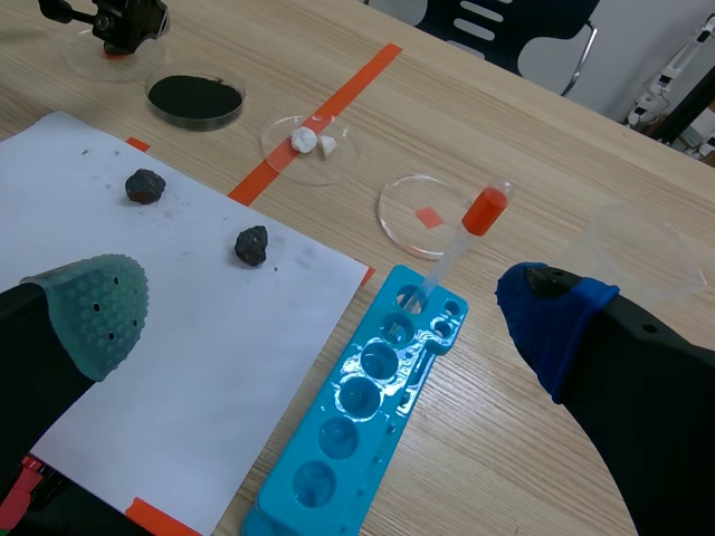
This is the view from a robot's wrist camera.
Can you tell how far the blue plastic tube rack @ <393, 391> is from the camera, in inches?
8.6 in
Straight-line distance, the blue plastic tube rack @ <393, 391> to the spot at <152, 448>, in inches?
5.6 in
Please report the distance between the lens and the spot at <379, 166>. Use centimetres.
40.9 cm
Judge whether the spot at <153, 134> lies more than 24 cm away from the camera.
yes
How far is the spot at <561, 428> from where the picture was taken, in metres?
0.304 m
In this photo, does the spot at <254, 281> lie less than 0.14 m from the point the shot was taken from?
no
